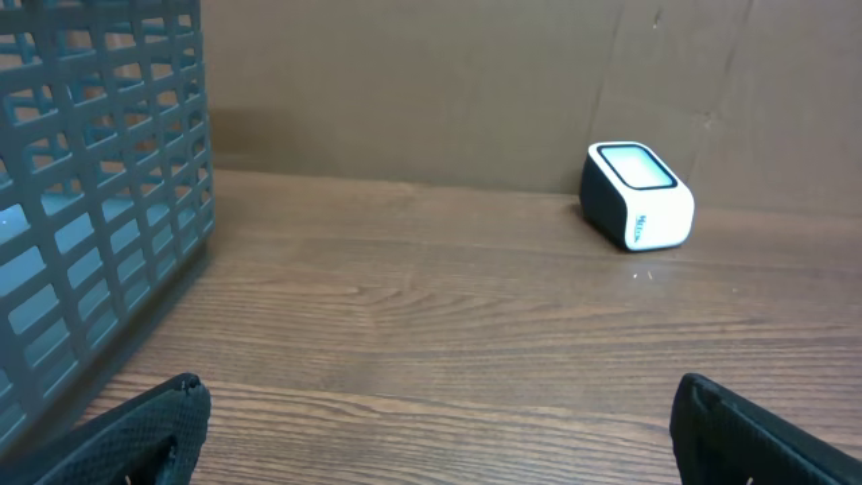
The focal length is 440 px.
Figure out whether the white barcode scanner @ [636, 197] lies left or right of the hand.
right
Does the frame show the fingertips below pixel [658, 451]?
no
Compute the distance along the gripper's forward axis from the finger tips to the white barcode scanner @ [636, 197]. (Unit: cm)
36.1 centimeters
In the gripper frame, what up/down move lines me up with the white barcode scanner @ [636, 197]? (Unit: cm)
8.4 centimeters down
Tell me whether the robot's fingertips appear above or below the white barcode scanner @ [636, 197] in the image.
below
